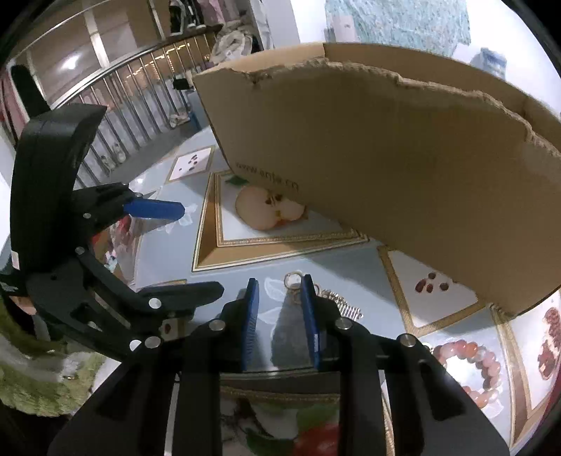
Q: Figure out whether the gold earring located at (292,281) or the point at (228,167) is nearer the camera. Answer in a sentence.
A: Of the point at (228,167) and the gold earring located at (292,281), the one in front from the camera's view is the gold earring located at (292,281).
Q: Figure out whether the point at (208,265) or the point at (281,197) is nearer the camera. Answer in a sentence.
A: Of the point at (281,197) and the point at (208,265), the one in front from the camera's view is the point at (208,265).
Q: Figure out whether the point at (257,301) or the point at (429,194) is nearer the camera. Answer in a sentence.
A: Of the point at (429,194) and the point at (257,301), the one in front from the camera's view is the point at (429,194).
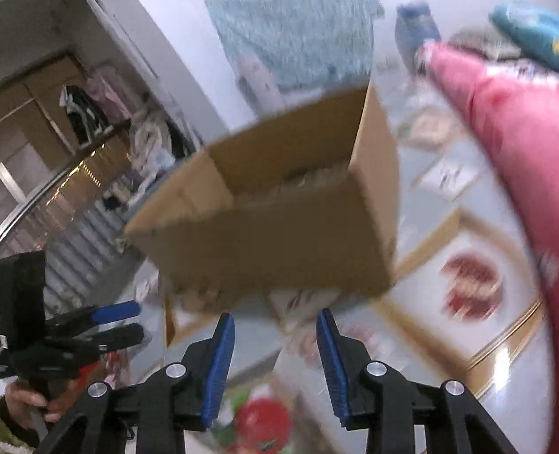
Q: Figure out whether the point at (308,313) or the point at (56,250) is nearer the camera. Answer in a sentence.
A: Of the point at (56,250) and the point at (308,313), the one in front from the camera's view is the point at (308,313).
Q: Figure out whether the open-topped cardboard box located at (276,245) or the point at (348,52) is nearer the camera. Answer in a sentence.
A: Of the point at (348,52) and the open-topped cardboard box located at (276,245), the one in front from the camera's view is the open-topped cardboard box located at (276,245).
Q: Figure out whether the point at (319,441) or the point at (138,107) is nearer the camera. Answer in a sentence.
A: Of the point at (138,107) and the point at (319,441), the one in front from the camera's view is the point at (319,441).
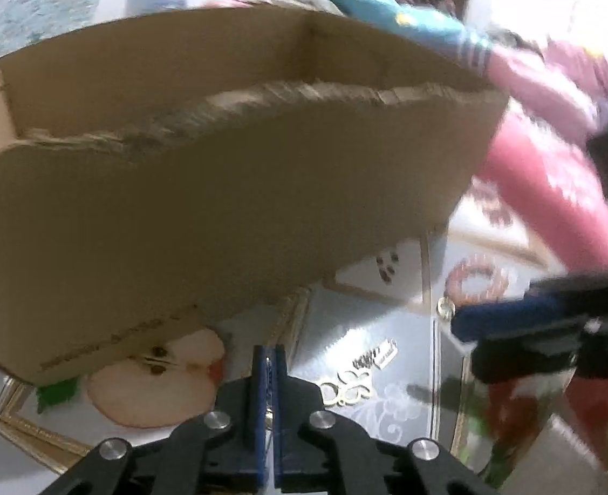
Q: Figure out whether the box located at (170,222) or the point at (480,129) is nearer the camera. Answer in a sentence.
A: Of the point at (480,129) and the box located at (170,222), the one in front from the camera's view is the box located at (170,222).
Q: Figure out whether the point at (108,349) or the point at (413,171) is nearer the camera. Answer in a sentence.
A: Of the point at (413,171) and the point at (108,349), the one in front from the camera's view is the point at (108,349).
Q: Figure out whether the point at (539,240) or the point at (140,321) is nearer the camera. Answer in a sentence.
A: Of the point at (140,321) and the point at (539,240), the one in front from the camera's view is the point at (140,321).
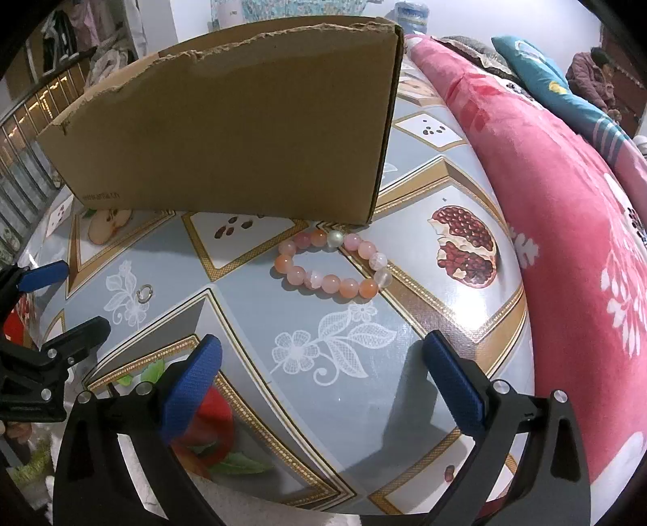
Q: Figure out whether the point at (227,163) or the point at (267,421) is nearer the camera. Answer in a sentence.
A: Of the point at (267,421) and the point at (227,163), the one in front from the camera's view is the point at (267,421).
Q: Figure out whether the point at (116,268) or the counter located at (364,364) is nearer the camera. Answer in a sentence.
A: Of the counter located at (364,364) and the point at (116,268), the one in front from the camera's view is the counter located at (364,364).
